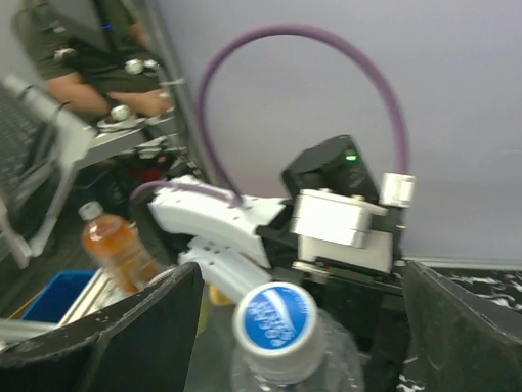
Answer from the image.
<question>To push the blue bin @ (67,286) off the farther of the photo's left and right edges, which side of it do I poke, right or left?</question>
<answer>left</answer>
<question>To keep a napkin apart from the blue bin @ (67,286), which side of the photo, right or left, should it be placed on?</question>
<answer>right</answer>
